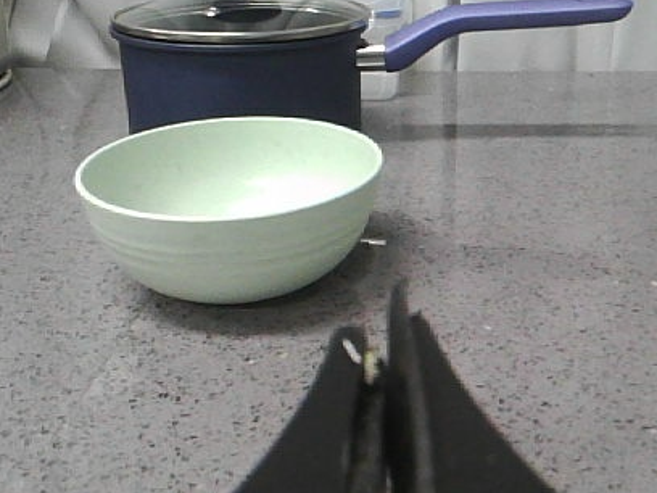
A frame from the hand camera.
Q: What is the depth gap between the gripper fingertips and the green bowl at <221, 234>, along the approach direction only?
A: around 176 mm
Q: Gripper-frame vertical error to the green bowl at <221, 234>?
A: down: 59 mm
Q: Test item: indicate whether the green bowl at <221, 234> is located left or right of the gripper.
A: left
